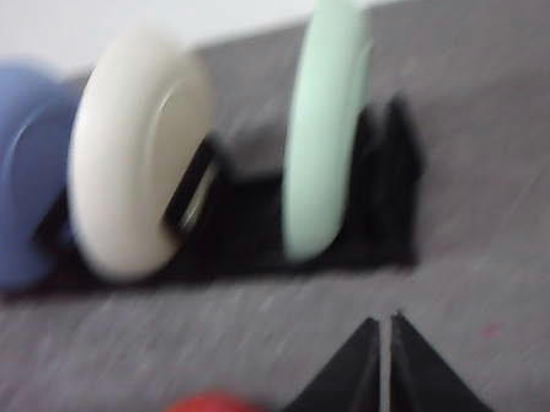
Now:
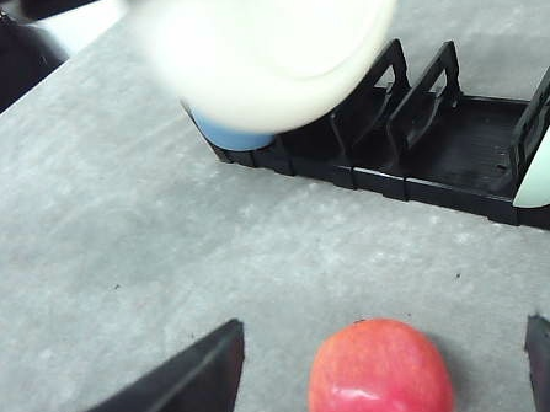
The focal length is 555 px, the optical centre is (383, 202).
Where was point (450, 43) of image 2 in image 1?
[214, 135]
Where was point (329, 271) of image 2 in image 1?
[144, 377]
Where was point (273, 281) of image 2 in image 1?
[86, 407]
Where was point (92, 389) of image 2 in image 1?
out of view
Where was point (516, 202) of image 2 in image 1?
[296, 253]
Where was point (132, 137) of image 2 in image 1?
out of view
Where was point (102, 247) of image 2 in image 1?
out of view
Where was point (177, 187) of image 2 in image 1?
out of view
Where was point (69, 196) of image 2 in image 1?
out of view
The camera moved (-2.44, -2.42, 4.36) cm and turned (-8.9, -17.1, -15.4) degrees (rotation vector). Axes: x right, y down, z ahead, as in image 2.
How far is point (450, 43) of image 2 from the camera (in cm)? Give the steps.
In image 1: (214, 135)
Lens distortion: small
Without the rotation = (214, 135) rotated by (8.9, 17.1, 15.4) degrees = (415, 29)
Shift in x = 415 - 450 = -35 px
Pixels from centre = 415 - 383 = 32 px
Depth = (focal length * move right - pixels from centre * move ahead) / shift = (555 * (-2.44) - 32 * 4.36) / (-35) = (-1354.2 - 139.52) / (-35) = -1493.72 / (-35) = 42.7 cm
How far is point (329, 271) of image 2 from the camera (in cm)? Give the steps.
In image 1: (144, 377)
Lens distortion: small
Without the rotation = (144, 377) rotated by (8.9, 17.1, 15.4) degrees = (303, 235)
Shift in y = 235 - 271 = -36 px
Pixels from centre = 235 - 202 = 33 px
Depth = (focal length * move down - pixels from centre * move ahead) / shift = (555 * (-2.42) - 33 * 4.36) / (-36) = (-1343.1 - 143.88) / (-36) = -1486.98 / (-36) = 41.3 cm
